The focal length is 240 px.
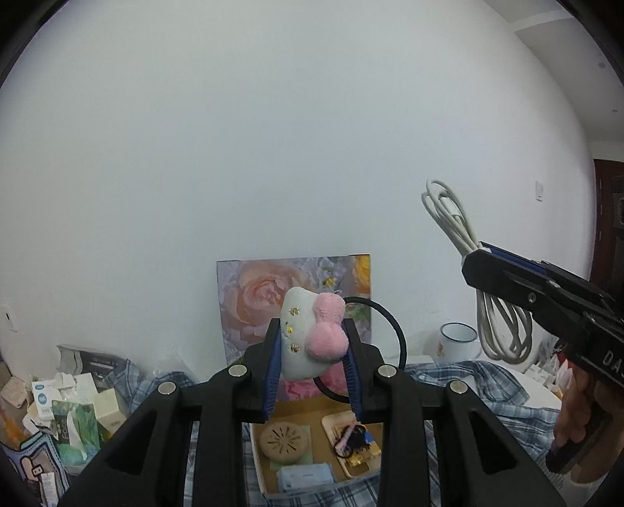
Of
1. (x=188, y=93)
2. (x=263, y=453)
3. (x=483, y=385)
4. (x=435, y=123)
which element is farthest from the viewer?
(x=435, y=123)

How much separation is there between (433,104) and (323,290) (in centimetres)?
54.5

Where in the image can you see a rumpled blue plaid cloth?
[475, 386]

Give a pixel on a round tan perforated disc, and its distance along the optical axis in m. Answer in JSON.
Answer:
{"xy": [283, 444], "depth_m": 0.303}

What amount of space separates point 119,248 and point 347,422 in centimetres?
54.5

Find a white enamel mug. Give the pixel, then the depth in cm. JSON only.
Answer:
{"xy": [458, 341], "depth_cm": 47.3}

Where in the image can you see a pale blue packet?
[306, 477]

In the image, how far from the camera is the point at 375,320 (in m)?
0.539

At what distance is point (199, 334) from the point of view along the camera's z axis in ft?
1.441

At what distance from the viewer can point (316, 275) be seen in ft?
1.475

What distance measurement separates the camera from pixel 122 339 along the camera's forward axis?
0.394 meters

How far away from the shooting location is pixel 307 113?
40.6 cm

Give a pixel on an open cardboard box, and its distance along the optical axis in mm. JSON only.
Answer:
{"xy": [312, 449], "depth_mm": 313}

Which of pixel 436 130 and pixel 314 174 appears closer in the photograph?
pixel 314 174

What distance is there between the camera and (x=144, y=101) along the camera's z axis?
0.312 meters

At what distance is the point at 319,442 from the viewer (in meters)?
0.327

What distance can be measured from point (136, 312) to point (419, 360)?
2.258ft

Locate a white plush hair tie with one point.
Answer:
(302, 343)

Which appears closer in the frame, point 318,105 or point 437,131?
point 318,105

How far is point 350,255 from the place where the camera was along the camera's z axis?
0.465 m

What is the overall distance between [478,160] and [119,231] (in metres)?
0.907

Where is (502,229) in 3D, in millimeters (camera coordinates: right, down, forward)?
(622, -110, 597)

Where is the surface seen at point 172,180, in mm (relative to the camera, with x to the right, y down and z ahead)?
(-257, -152, 372)
